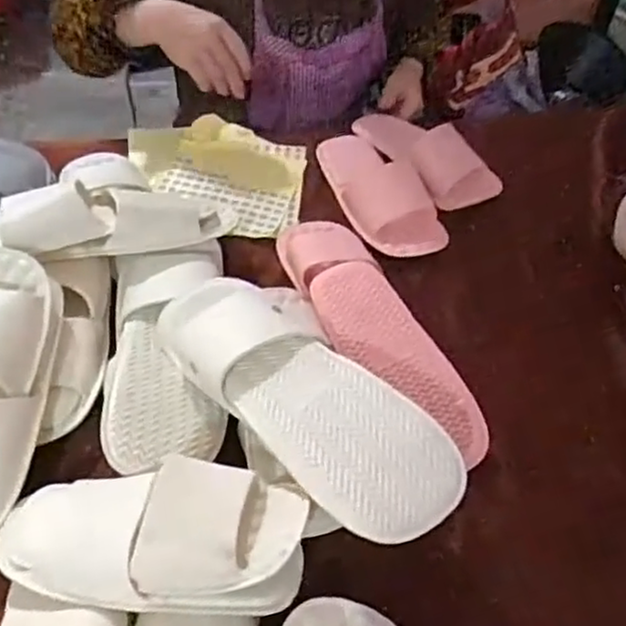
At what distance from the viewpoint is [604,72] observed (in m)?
1.44

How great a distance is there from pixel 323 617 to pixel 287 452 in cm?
12.4

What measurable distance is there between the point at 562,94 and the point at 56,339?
3.933 ft

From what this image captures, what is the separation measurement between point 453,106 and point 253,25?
1.919ft

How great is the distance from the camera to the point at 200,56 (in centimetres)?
87.4

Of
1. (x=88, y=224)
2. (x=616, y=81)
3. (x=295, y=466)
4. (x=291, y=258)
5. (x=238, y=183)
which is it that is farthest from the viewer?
(x=616, y=81)

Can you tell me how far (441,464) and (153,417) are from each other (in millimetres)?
255

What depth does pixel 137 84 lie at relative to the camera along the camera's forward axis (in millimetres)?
2476

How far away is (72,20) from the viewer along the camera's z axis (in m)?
0.92

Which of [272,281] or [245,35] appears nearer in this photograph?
[272,281]

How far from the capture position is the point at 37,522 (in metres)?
0.58

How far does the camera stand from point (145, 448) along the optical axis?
614mm

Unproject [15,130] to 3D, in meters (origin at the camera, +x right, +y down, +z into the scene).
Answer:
(-0.977, -0.598, 2.328)

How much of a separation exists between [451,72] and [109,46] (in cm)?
76.1

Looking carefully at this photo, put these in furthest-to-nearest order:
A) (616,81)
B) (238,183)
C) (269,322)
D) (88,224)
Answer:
(616,81)
(238,183)
(88,224)
(269,322)

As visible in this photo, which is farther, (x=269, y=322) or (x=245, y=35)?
(x=245, y=35)

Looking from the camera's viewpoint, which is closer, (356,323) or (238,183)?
(356,323)

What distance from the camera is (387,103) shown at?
1007 mm

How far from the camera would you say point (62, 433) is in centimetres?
66.0

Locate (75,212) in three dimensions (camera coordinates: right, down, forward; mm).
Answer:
(-238, -101, 713)

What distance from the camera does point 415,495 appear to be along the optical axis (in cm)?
55.2

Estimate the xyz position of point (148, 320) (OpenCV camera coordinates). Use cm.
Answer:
(-16.5, 0.7, 71.2)

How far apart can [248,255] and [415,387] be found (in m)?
0.28
